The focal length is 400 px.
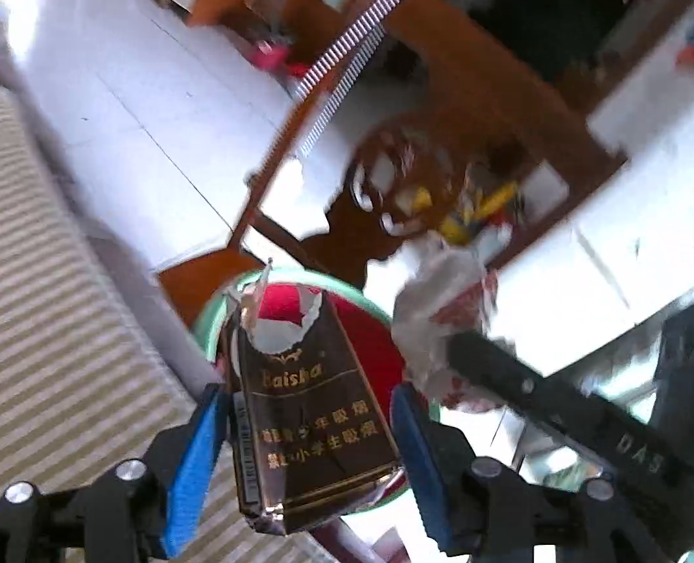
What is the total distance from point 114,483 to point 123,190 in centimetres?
127.5

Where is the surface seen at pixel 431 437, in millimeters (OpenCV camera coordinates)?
(21, 38, 92)

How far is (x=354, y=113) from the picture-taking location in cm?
215.4

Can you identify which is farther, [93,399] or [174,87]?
[174,87]

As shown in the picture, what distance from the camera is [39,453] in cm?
13.4

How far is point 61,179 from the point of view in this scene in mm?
220

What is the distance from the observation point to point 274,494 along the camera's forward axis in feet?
0.332

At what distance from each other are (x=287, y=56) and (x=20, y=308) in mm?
2208

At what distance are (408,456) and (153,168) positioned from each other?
1379 millimetres

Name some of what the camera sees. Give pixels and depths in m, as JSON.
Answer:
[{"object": "torn brown cigarette pack", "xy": [312, 423], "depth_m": 0.115}, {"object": "tiled floor", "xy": [133, 67], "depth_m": 1.462}, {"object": "wad", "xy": [445, 306], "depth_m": 0.167}]

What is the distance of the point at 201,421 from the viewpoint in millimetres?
94

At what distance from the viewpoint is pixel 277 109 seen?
5.857 feet

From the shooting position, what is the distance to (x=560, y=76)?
261.2 centimetres

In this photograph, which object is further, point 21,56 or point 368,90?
point 368,90

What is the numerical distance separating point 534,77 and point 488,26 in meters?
3.271

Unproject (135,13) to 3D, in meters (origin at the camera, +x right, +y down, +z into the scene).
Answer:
(-1.229, -1.650, 1.754)

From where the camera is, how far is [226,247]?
69.4 centimetres

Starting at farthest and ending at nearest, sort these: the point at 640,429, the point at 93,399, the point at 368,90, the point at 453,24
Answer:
1. the point at 368,90
2. the point at 453,24
3. the point at 93,399
4. the point at 640,429
